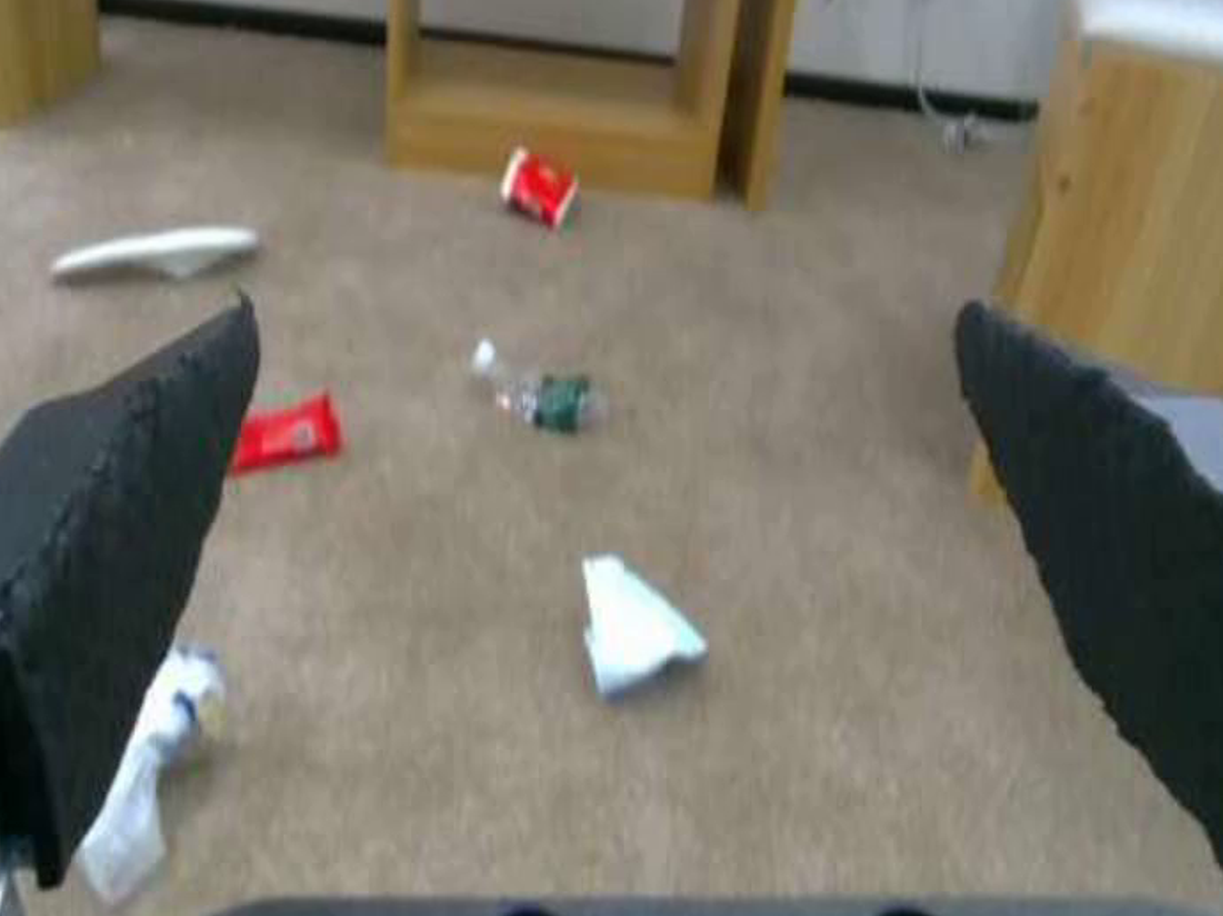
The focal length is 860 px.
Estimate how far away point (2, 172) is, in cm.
135.1
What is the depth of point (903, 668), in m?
0.778
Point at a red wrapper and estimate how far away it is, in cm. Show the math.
Pixel: (541, 190)
Endpoints: (505, 172), (572, 205)
Size in pixels = √((572 − 505)² + (205 − 172)²) = 75 px
Actual size ≈ 11.8 cm
Distance from the camera = focal length × actual size ÷ size in pixels = 860 × 11.8 ÷ 75 = 135.3 cm
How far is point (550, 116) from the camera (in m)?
1.534
